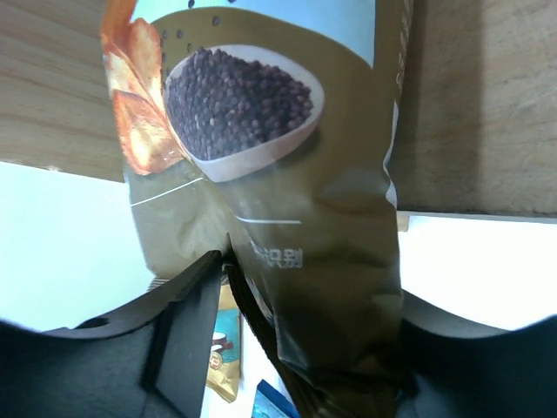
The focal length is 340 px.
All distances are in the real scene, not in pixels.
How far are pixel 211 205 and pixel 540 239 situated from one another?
0.27 m

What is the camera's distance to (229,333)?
0.59 m

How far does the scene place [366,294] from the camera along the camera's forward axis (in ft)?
0.26

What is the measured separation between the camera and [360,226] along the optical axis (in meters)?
0.08

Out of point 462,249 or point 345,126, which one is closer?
point 345,126

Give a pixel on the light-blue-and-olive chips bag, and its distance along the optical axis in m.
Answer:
[261, 173], 0.079 m

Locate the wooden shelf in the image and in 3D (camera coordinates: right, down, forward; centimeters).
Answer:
(487, 104), at (6.1, -3.2, 9.9)

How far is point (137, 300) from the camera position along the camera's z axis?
91 millimetres

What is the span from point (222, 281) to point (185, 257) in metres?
0.02

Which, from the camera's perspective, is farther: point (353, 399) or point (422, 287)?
point (422, 287)

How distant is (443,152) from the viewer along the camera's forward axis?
4.31 inches

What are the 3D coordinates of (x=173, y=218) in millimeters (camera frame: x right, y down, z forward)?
(-49, 2, 153)

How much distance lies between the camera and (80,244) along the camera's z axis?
0.75 metres

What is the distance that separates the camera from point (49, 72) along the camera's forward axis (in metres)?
0.18

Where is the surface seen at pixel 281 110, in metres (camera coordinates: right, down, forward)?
(0.000, -0.022, 0.073)

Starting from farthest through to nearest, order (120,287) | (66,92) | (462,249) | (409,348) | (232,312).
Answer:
1. (120,287)
2. (232,312)
3. (462,249)
4. (66,92)
5. (409,348)

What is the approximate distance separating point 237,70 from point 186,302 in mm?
62

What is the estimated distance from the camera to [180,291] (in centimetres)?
9.7

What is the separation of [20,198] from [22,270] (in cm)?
14.6
